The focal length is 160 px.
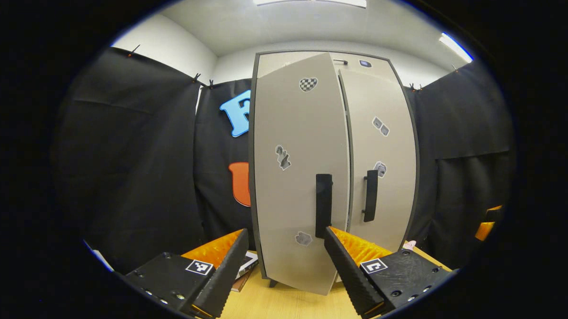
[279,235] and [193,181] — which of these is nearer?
[279,235]

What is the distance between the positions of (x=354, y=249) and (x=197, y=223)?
3.384 feet

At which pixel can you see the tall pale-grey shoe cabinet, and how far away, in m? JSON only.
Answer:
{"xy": [300, 148], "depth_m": 0.337}

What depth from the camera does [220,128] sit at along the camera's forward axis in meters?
0.955

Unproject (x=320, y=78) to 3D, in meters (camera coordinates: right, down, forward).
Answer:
(0.082, -0.213, 0.298)

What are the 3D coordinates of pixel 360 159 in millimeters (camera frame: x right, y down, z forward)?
(158, -1, 288)

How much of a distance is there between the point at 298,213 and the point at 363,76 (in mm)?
434

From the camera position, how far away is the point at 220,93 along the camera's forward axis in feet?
3.138

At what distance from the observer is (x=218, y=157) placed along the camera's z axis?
933 mm

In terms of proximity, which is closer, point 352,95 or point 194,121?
point 352,95

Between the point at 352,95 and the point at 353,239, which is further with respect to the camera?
the point at 352,95

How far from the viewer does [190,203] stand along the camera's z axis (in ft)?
2.616

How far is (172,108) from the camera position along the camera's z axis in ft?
2.278

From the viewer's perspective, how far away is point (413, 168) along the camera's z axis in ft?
1.049

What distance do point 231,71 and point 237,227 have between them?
1743mm

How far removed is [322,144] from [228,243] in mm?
265

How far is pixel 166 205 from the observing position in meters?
0.629

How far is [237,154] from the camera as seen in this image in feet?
3.111
